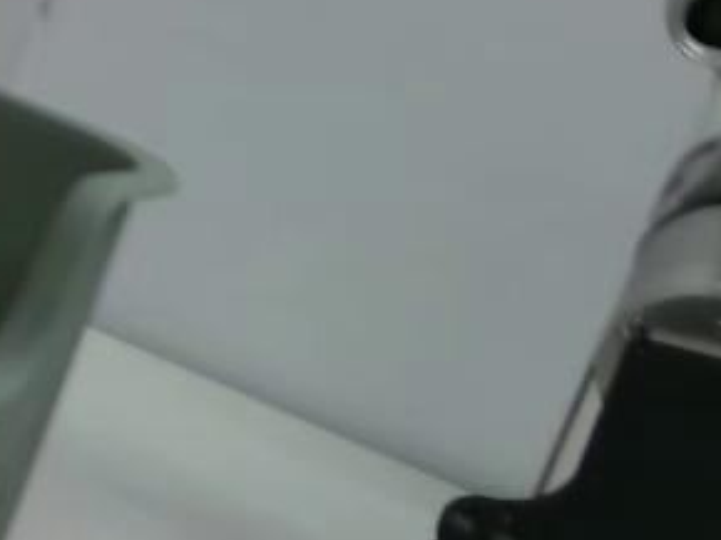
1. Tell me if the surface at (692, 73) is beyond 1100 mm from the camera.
nope
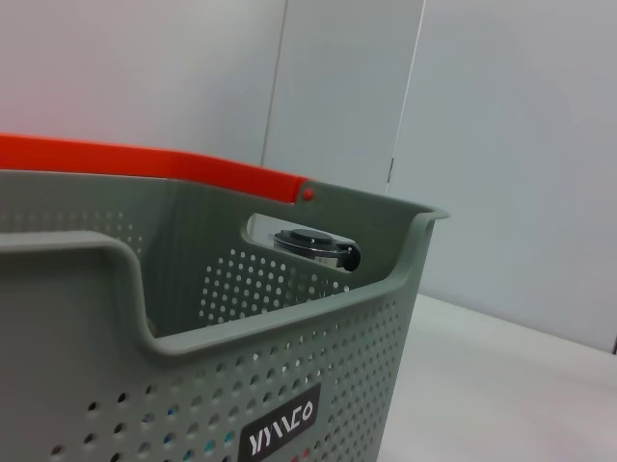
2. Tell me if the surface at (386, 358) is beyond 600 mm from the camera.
nope
